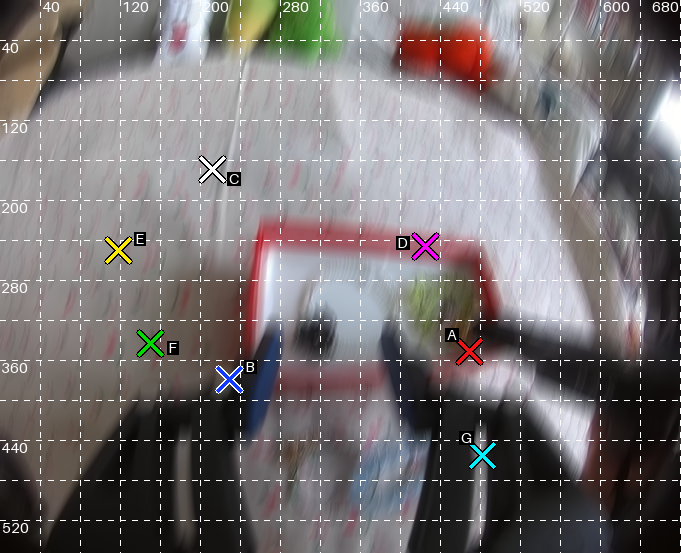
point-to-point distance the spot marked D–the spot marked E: 0.244 metres
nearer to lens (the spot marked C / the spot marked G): The spot marked G
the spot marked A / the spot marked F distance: 0.222 metres
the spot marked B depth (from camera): 0.076 metres
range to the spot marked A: 0.161 metres
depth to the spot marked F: 0.143 metres
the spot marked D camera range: 0.184 metres
